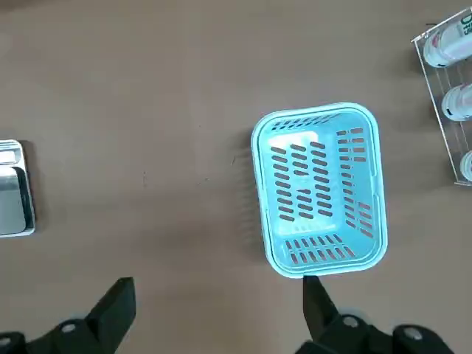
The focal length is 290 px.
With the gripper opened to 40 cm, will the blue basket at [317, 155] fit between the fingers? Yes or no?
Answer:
Yes.
